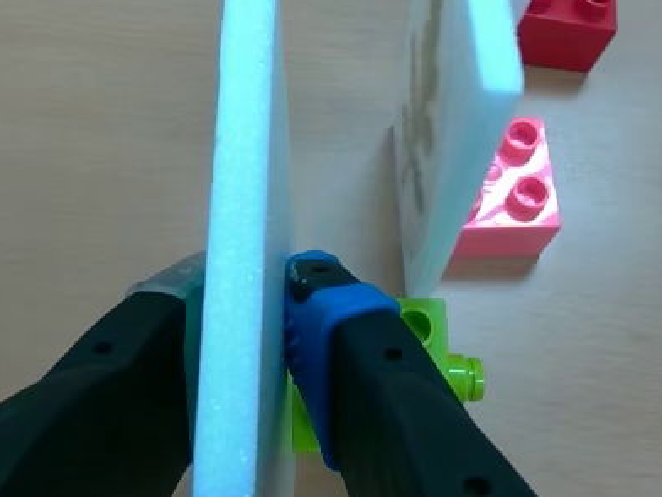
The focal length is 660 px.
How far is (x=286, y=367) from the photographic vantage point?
114mm

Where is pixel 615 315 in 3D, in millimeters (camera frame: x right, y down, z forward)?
(76, 18, 175)

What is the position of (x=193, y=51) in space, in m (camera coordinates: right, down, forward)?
(-0.043, -0.061, 0.207)

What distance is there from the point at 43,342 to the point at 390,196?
0.335ft

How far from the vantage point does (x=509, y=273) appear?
0.18 metres

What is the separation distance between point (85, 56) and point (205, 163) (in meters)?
0.06

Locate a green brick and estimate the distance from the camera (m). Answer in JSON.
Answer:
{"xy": [431, 323], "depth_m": 0.135}

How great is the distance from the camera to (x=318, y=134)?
197 millimetres

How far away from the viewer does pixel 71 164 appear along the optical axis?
19.2cm

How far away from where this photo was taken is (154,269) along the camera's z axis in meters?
0.18

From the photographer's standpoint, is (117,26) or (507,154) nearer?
(507,154)

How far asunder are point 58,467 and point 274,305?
0.119 ft

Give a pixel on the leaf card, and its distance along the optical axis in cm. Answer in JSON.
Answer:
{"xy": [240, 230], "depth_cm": 8.2}

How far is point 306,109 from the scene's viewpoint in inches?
7.86

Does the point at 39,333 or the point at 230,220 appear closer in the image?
the point at 230,220

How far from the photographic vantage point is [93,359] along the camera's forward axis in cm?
8.7

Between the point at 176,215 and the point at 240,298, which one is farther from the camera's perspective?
the point at 176,215

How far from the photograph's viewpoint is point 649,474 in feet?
0.53

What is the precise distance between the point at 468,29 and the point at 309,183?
0.332 ft
